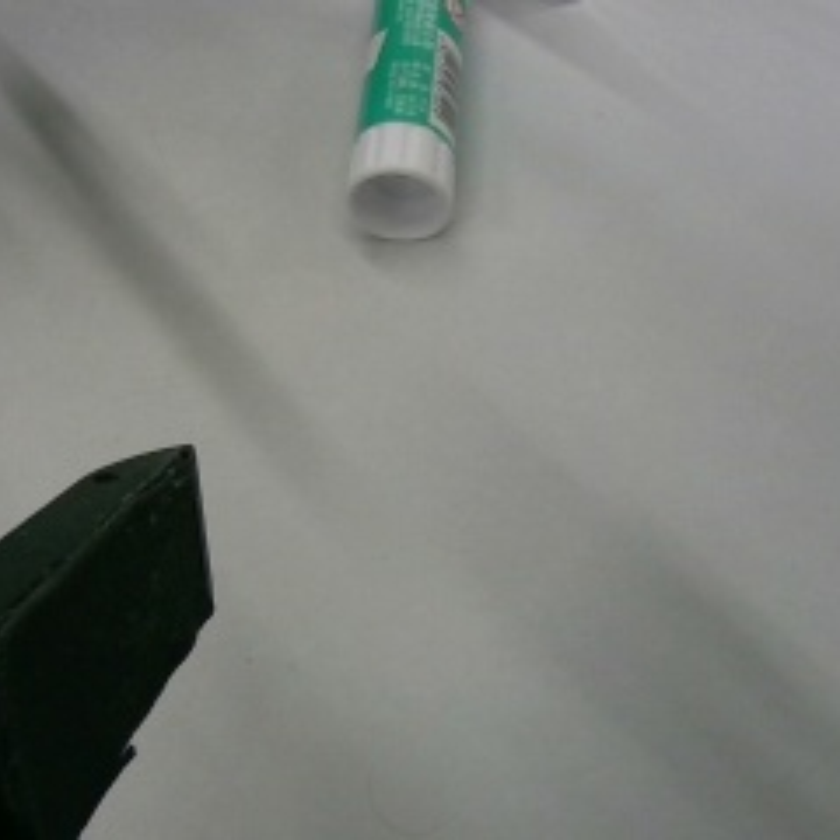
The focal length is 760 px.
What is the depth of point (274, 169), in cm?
20.7
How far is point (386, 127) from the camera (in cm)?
17.6
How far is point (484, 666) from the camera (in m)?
0.14
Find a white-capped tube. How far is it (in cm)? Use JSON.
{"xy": [400, 183], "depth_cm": 17.4}
